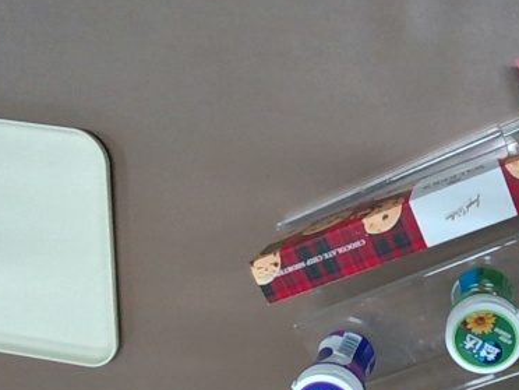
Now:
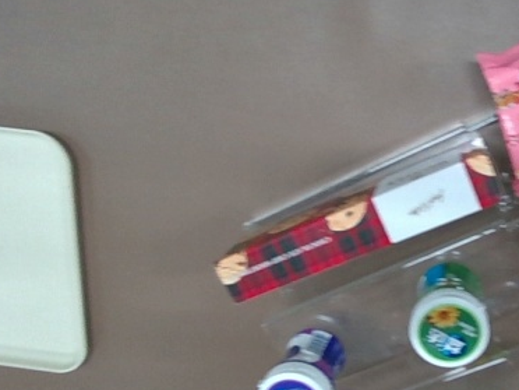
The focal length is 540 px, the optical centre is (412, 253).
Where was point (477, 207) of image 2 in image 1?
[514, 213]
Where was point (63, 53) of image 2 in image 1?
[105, 53]
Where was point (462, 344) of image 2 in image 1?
[497, 351]
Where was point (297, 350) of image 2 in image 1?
[330, 351]
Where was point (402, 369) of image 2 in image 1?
[432, 374]
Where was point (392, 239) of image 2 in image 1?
[428, 243]
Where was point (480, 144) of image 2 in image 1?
[514, 149]
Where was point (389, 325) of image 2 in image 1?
[419, 328]
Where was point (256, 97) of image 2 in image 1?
[292, 98]
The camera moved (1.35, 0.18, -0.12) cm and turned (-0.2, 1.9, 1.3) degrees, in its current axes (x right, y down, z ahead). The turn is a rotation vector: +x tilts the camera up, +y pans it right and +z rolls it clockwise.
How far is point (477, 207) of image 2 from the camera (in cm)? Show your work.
In image 1: (514, 213)
Lens distortion: small
Without the rotation = (514, 213) rotated by (0.2, -1.9, -1.3) degrees = (495, 209)
Disparity in x = 495 - 477 = 18 px
Pixels from centre = 495 - 412 = 83 px
Depth = (focal length · move right - pixels from centre · move ahead) / disparity = (540 · 1.35 - 83 · (-0.12)) / 18 = (729 - (-9.96)) / 18 = 738.96 / 18 = 41.1 cm
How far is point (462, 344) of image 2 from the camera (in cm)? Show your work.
In image 1: (497, 351)
Lens distortion: small
Without the rotation = (497, 351) rotated by (0.2, -1.9, -1.3) degrees = (481, 347)
Disparity in x = 481 - 462 = 19 px
Pixels from centre = 481 - 412 = 69 px
Depth = (focal length · move right - pixels from centre · move ahead) / disparity = (540 · 1.35 - 69 · (-0.12)) / 19 = (729 - (-8.28)) / 19 = 737.28 / 19 = 38.8 cm
